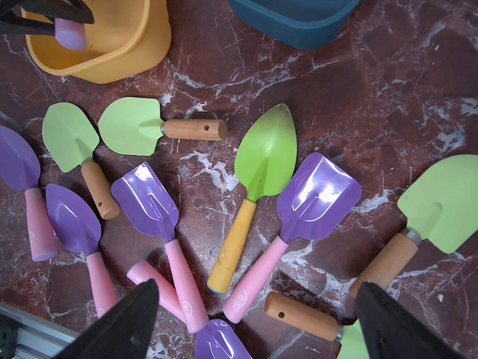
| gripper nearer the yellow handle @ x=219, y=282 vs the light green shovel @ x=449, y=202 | The yellow handle |
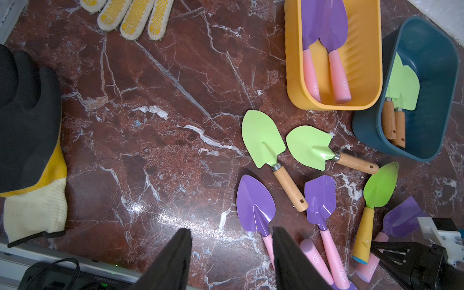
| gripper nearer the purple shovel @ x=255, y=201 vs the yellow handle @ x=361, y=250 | The purple shovel |
